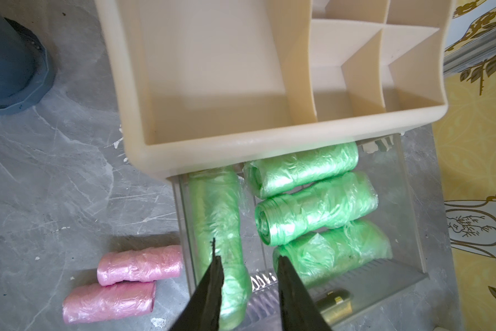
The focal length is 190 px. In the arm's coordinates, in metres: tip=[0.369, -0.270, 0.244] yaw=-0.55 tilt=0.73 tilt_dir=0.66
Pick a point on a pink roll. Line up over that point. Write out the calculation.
Pink roll: pixel (94, 302)
Where the gripper would land: (232, 251)
Offset right in the image ≈ -0.135 m
Offset up in the image ≈ -0.082 m
Image right, in the arm's axes = (cos(yaw), sin(yaw)) = (cos(-0.55), sin(-0.55)) = (0.853, -0.523)
Image up, in the arm's axes = (-sin(yaw), cos(yaw)) = (0.523, 0.853)
Move = offset right × image right + offset up × image up = -0.135 × (0.853, -0.523) + (-0.082) × (0.523, 0.853) = (-0.158, 0.001) m
Target = tip + move = (0.369, -0.270) + (-0.158, 0.001) = (0.211, -0.269) m
Length of the move = √((-0.158)² + 0.001²) = 0.158 m
Lined up before the move (within 0.02 m)? 0.158 ≥ 0.02, so no
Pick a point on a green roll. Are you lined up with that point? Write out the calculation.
Green roll: pixel (273, 175)
Where the gripper would land: (232, 251)
Offset right in the image ≈ 0.032 m
Offset up in the image ≈ 0.050 m
Image right, in the arm's axes = (cos(yaw), sin(yaw)) = (cos(-0.55), sin(-0.55)) = (0.853, -0.523)
Image up, in the arm's axes = (-sin(yaw), cos(yaw)) = (0.523, 0.853)
Move = offset right × image right + offset up × image up = 0.032 × (0.853, -0.523) + 0.050 × (0.523, 0.853) = (0.053, 0.026) m
Target = tip + move = (0.369, -0.270) + (0.053, 0.026) = (0.422, -0.244) m
Length of the move = √(0.053² + 0.026²) = 0.059 m
Lined up (within 0.02 m)? 0.059 ≥ 0.02, so no
